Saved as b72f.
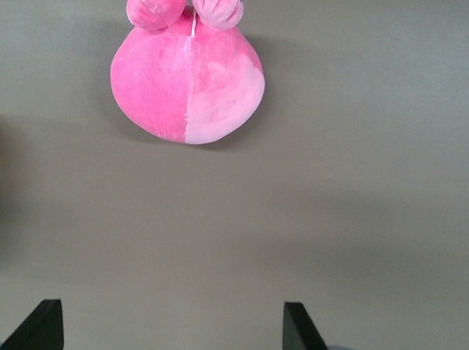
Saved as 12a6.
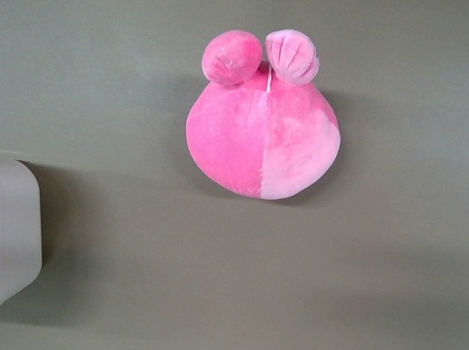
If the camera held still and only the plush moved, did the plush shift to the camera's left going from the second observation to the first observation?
Yes

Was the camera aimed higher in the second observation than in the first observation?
Yes

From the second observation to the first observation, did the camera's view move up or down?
Down

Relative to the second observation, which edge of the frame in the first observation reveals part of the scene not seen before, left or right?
Right

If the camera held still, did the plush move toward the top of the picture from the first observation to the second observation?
No

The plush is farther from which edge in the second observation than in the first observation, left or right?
Left

